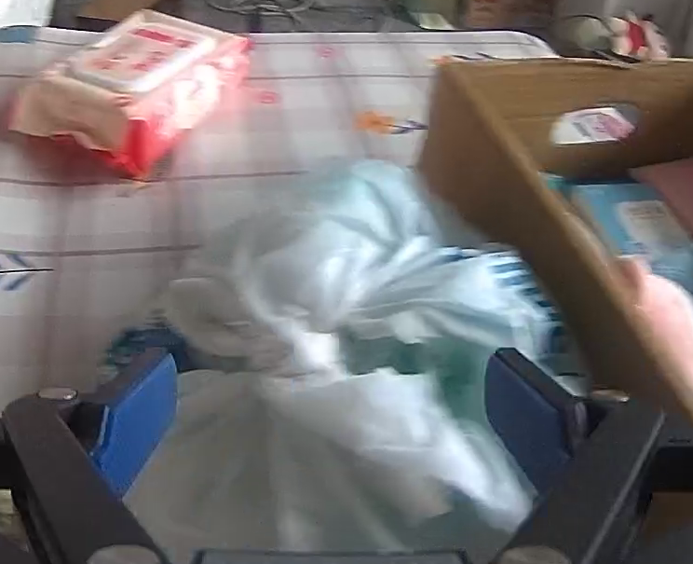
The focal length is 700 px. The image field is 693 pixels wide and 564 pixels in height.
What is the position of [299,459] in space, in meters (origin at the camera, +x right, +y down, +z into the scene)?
(-0.017, 0.064, 0.244)

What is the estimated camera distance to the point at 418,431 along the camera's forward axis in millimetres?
240

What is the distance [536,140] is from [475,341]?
25.7 centimetres

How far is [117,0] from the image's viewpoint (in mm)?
1362

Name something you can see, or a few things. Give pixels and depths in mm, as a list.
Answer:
- white plastic bag (344,309): 268 mm
- checked bed sheet (64,215): 437 mm

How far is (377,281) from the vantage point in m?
0.28

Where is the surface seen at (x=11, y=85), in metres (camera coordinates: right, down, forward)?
(-0.287, -0.162, 0.526)

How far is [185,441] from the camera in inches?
10.15

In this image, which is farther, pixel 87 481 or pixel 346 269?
pixel 346 269

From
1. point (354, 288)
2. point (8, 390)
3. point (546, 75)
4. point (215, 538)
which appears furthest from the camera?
point (546, 75)

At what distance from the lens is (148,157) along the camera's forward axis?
1.547ft

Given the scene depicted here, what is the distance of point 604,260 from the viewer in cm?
28.7

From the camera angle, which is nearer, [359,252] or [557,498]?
[557,498]

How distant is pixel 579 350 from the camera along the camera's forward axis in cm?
29.0

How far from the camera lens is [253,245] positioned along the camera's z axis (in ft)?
0.98

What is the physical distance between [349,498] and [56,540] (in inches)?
7.21

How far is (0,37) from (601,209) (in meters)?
0.56

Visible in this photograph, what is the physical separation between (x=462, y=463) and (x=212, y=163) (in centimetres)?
33.1
